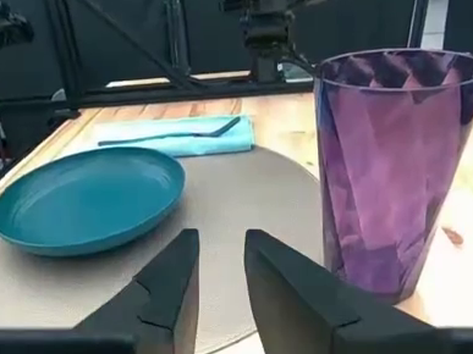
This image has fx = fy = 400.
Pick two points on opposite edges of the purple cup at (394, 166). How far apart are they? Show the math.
Real span ≈ 7.5 cm
Edge pixels: (318, 139), (450, 186)
Span in the image = √((450 - 318)² + (186 - 139)²) = 140 px
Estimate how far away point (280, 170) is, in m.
0.451
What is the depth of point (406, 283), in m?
0.258
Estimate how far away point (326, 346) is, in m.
0.059
